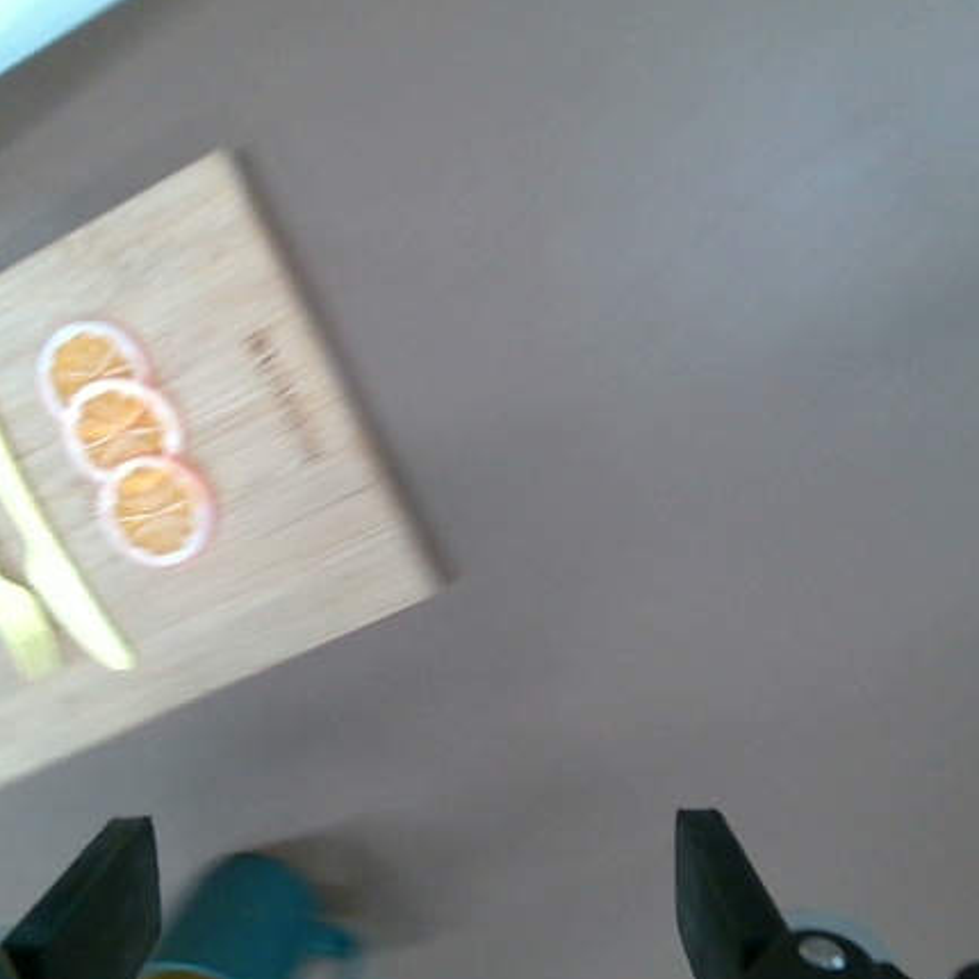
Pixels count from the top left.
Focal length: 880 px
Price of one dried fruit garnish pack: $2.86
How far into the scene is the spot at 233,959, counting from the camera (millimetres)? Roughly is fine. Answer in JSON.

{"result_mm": 411}

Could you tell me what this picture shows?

A slightly blurry view from above of a grey surface with a wooden board holding citrus slices and yellowish cutlery, a teal object near the bottom, and dark gripper fingers at the lower edge.

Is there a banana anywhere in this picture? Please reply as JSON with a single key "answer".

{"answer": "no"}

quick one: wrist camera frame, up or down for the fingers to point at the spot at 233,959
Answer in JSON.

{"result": "down"}

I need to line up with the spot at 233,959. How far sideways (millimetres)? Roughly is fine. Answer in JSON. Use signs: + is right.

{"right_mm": -101}

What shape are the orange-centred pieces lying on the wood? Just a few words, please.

Round, flat discs

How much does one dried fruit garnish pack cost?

One dried fruit garnish pack costs $2.86.

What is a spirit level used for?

A spirit level is used to check whether a surface is perfectly horizontal or vertical.

